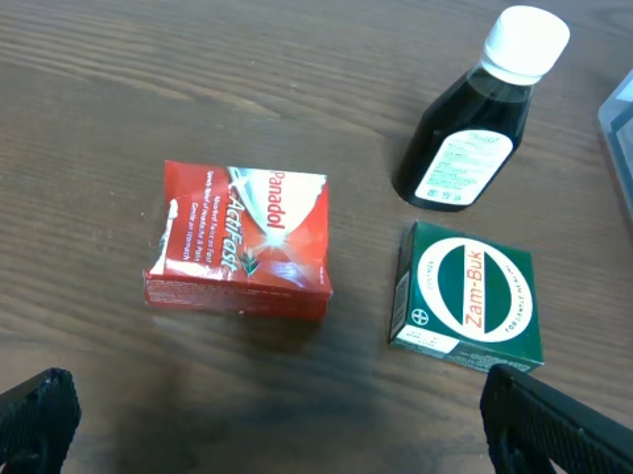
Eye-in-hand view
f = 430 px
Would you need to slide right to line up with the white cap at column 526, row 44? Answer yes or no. Yes
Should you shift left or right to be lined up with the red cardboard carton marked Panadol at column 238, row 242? I'd say left.
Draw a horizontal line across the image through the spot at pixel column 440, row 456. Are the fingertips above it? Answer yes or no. Yes.
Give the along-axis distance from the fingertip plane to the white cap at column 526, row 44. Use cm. Estimated 12.6 centimeters.
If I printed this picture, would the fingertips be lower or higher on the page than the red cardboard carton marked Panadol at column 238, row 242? The fingertips are lower in the picture.
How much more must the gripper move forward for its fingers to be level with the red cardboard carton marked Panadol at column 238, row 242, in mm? The red cardboard carton marked Panadol at column 238, row 242: 104 millimeters.
